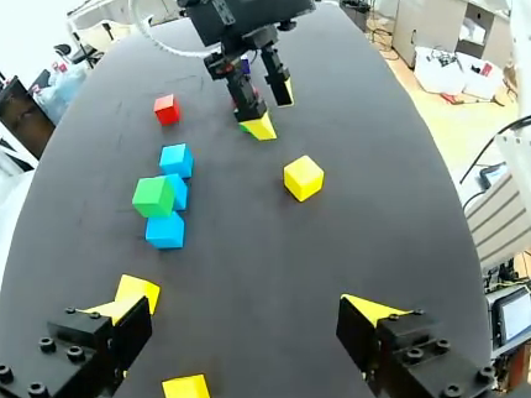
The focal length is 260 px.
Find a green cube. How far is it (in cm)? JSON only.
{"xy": [152, 200], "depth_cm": 23.3}
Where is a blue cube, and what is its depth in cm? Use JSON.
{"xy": [163, 231], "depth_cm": 24.8}
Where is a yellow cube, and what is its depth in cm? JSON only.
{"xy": [185, 392], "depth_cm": 17.2}
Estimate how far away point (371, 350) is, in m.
0.073
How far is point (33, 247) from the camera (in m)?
0.301
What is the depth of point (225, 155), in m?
0.322
